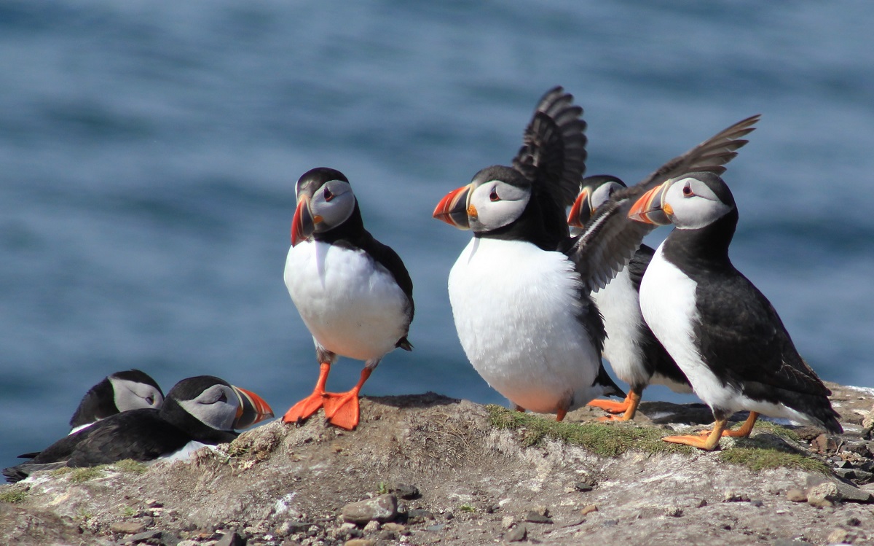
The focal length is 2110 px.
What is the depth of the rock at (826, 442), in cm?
1320.3
